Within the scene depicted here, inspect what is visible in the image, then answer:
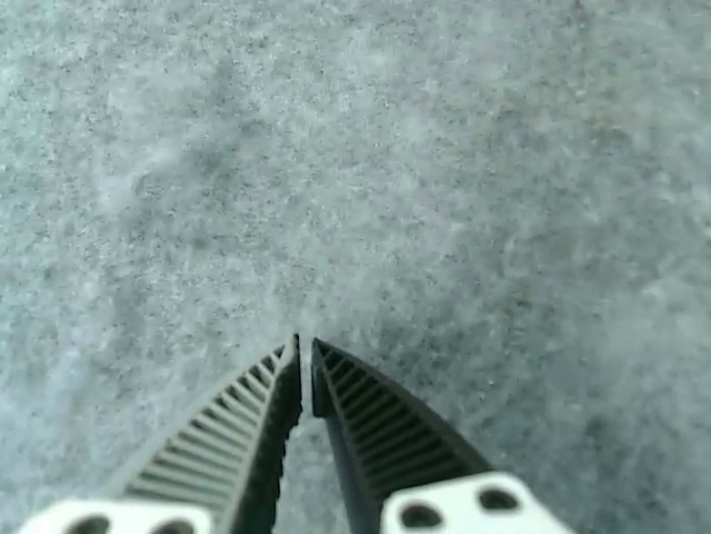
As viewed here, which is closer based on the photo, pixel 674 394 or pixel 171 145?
pixel 674 394

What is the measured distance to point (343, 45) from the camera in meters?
0.18

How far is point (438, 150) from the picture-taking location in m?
0.17

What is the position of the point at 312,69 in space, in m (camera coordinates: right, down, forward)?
(-0.015, -0.071, 0.180)

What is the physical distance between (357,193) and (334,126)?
0.03 meters

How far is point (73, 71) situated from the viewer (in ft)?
0.62

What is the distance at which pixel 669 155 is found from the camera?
0.525 ft

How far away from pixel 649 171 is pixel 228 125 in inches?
5.51

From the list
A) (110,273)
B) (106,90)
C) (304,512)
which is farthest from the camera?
(106,90)

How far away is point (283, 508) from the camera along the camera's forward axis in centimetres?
14.0

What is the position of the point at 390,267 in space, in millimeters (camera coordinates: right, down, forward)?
(12, 0, 157)

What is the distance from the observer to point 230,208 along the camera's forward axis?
16.7cm

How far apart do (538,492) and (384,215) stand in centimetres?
9.1

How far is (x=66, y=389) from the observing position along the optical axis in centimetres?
15.4

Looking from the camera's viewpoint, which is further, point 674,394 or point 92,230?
point 92,230

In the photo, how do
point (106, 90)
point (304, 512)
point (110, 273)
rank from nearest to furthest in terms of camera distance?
point (304, 512) < point (110, 273) < point (106, 90)

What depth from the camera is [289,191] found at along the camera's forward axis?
16.7 centimetres

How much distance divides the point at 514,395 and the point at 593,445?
24mm

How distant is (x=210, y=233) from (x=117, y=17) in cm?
10.0

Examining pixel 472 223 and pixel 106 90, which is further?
pixel 106 90

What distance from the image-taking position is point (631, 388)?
0.14m

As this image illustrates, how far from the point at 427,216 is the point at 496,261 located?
0.085ft

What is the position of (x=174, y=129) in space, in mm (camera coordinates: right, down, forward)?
(-63, -49, 177)
